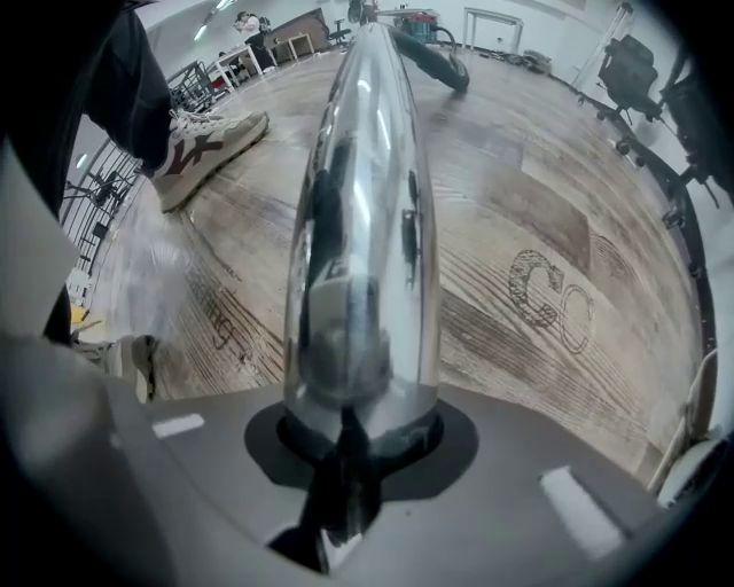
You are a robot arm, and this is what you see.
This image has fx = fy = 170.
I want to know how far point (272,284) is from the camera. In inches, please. 5.5
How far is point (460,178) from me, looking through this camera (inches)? 6.0
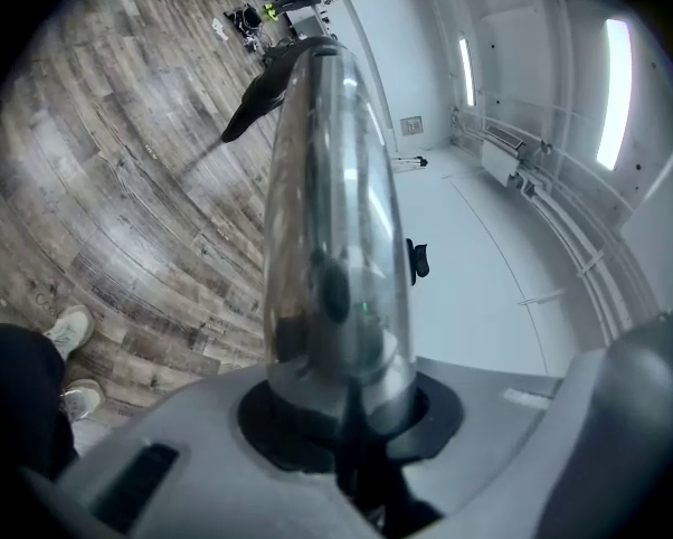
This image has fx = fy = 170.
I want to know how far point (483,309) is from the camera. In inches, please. 50.9
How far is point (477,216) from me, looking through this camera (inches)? 74.6
